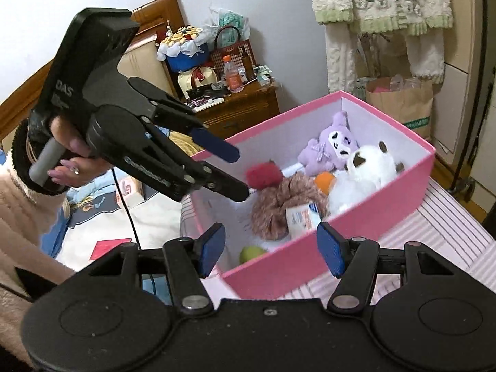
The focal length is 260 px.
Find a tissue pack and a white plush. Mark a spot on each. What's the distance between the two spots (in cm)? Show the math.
Tissue pack: at (303, 218), depth ≈ 30.9 cm
White plush: at (366, 169), depth ≈ 32.0 cm
Offset across the image ≈ 10.5 cm
Depth offset = 32.0 - 30.9 = 1.1 cm
Straight-line distance = sqrt(offset across the image^2 + depth offset^2) = sqrt(10.5^2 + 1.1^2) = 10.6 cm
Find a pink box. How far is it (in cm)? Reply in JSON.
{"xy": [376, 211], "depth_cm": 26.1}
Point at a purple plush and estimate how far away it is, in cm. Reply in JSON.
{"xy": [328, 142], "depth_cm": 40.3}
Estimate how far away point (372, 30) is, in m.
0.709
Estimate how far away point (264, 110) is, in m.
1.107
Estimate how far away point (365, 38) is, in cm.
117.8
